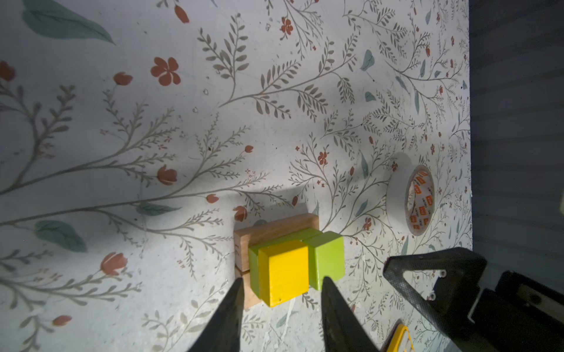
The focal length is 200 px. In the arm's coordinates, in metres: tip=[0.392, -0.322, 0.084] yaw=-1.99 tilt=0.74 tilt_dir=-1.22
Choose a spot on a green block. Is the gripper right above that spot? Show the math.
Green block: pixel (326, 246)
Where the gripper would land: (236, 254)
Offset right in the picture ≈ 0.054 m
Offset up in the picture ≈ 0.005 m
Picture right, in the arm's axes = (cos(yaw), sin(yaw)) = (cos(-1.99), sin(-1.99)) = (-0.407, -0.913)
Picture up, in the arm's axes = (-sin(yaw), cos(yaw)) = (0.913, -0.407)
Move = offset right · picture right + offset up · picture up = 0.054 · (-0.407, -0.913) + 0.005 · (0.913, -0.407) = (-0.017, -0.051) m
New position = tip + move = (0.392, -0.322) + (-0.017, -0.051) = (0.375, -0.373) m
Distance to move = √((-0.017)² + (-0.051)²) = 0.054 m
Lined up (within 0.02 m)? 0.054 ≥ 0.02, so no
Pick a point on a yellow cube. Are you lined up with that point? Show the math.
Yellow cube: pixel (283, 259)
Where the gripper would land: (236, 254)
Offset right in the picture ≈ 0.017 m
Offset up in the picture ≈ 0.003 m
Picture right, in the arm's axes = (cos(yaw), sin(yaw)) = (cos(-1.99), sin(-1.99)) = (-0.407, -0.913)
Picture up, in the arm's axes = (-sin(yaw), cos(yaw)) = (0.913, -0.407)
Move = offset right · picture right + offset up · picture up = 0.017 · (-0.407, -0.913) + 0.003 · (0.913, -0.407) = (-0.004, -0.017) m
New position = tip + move = (0.392, -0.322) + (-0.004, -0.017) = (0.388, -0.339) m
Distance to move = √((-0.004)² + (-0.017)²) = 0.017 m
Lined up (within 0.02 m)? 0.017 < 0.02, so yes
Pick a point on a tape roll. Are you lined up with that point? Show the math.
Tape roll: pixel (406, 181)
Where the gripper would land: (236, 254)
Offset right in the picture ≈ 0.220 m
Offset up in the picture ≈ 0.048 m
Picture right, in the arm's axes = (cos(yaw), sin(yaw)) = (cos(-1.99), sin(-1.99)) = (-0.407, -0.913)
Picture up, in the arm's axes = (-sin(yaw), cos(yaw)) = (0.913, -0.407)
Move = offset right · picture right + offset up · picture up = 0.220 · (-0.407, -0.913) + 0.048 · (0.913, -0.407) = (-0.046, -0.220) m
New position = tip + move = (0.392, -0.322) + (-0.046, -0.220) = (0.346, -0.542) m
Distance to move = √((-0.046)² + (-0.220)²) = 0.225 m
Lined up (within 0.02 m)? 0.225 ≥ 0.02, so no
